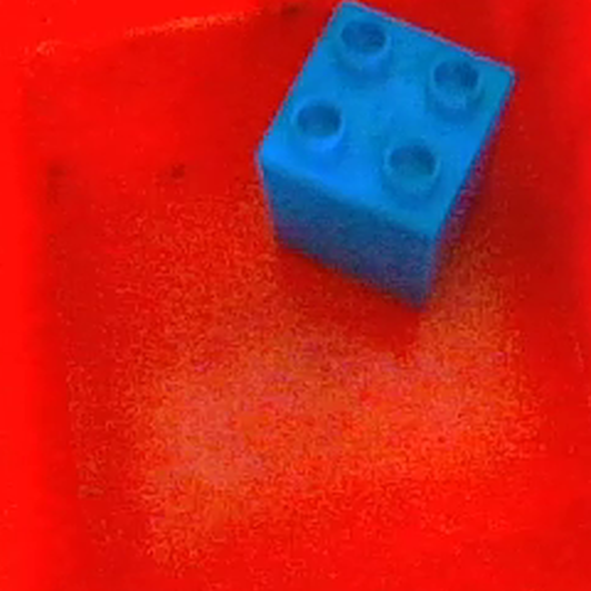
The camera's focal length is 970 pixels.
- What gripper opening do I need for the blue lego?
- Probably around 1.3 inches.
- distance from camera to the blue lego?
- 6.0 inches.
